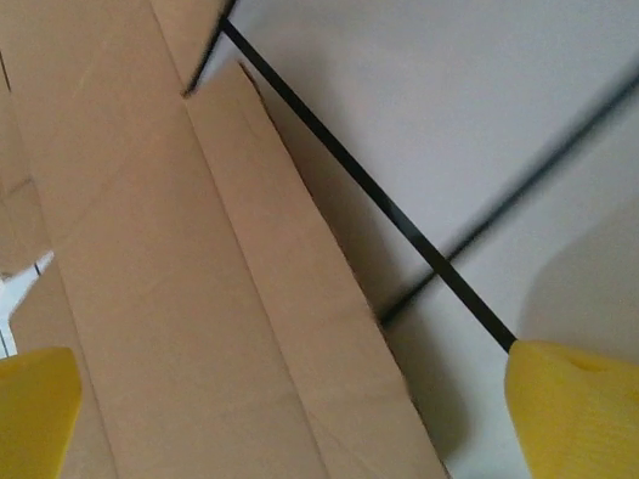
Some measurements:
Forward gap along the approach axis between gripper tips and the paper box at pixel (170, 260) in centimetres? Answer: 8.5
In the photo, does the paper box at pixel (170, 260) appear to the left of the hand? (yes/no) Answer: yes
